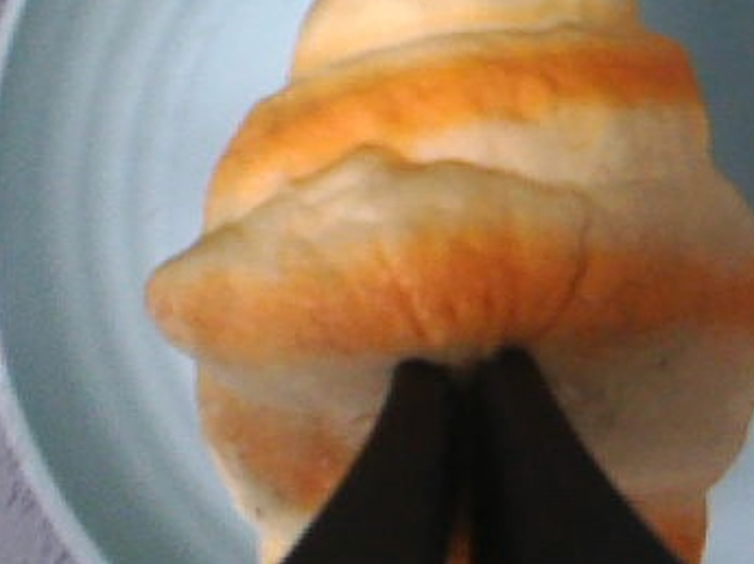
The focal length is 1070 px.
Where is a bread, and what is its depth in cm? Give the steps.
Location: (477, 171)
Endpoints: (195, 357), (709, 130)
Span in the image = √((709 - 195)² + (357 - 130)²) = 562 px
Real span ≈ 6.5 cm
Depth = focal length · real span / span in the image = 1070 · 6.5 / 562 = 12.4 cm
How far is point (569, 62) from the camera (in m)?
0.120
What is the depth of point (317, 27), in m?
0.135
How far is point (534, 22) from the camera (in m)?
0.125
